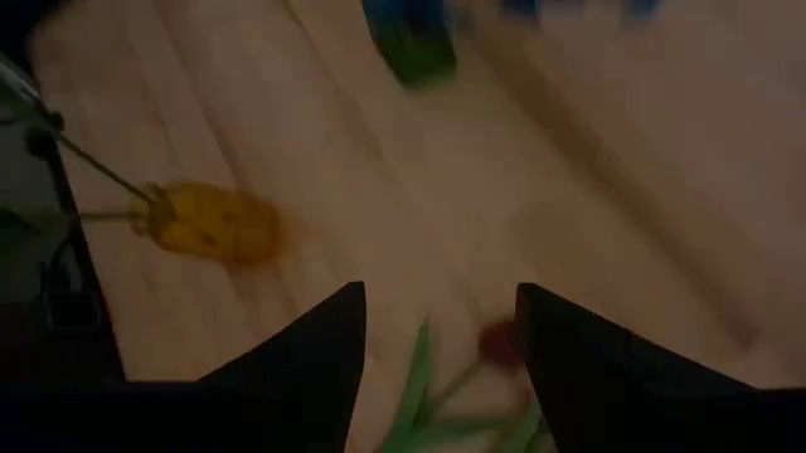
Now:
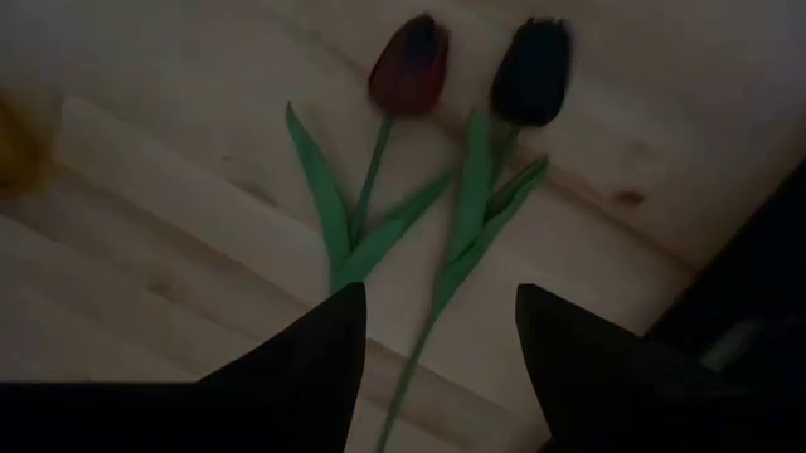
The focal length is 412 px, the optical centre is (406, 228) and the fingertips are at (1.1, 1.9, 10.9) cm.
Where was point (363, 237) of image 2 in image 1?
[424, 426]
